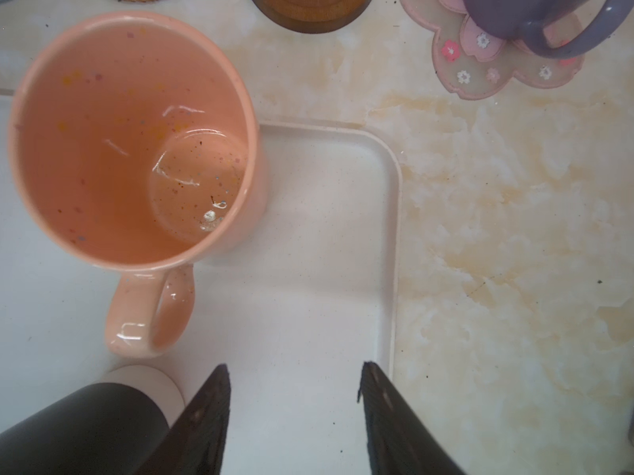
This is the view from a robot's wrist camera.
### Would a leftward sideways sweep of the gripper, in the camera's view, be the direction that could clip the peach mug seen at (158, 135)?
Yes

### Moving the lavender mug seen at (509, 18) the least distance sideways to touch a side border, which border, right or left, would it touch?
Right

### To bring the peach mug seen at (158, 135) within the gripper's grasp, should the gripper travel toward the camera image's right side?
No

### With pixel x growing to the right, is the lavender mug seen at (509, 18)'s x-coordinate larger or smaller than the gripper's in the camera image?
Larger

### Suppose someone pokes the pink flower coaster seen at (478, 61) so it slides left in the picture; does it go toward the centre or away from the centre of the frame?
Toward the centre

